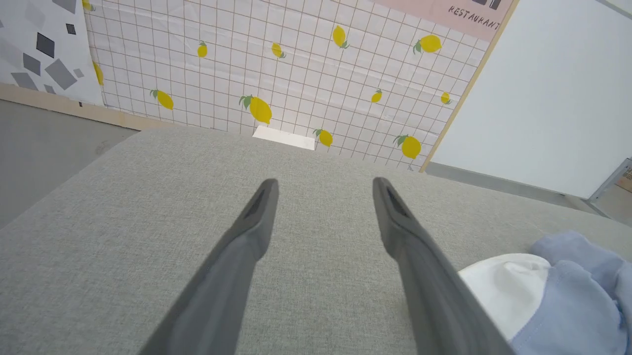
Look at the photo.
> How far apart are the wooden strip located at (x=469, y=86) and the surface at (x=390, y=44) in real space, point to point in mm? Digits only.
291
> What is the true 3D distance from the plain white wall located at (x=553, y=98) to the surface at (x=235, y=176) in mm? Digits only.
1288
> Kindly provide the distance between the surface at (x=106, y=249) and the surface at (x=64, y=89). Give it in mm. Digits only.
951
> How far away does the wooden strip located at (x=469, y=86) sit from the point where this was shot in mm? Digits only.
756
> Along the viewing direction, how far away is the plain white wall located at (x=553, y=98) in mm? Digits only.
953
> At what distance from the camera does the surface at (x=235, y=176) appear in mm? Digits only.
289
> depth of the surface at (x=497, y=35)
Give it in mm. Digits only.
677
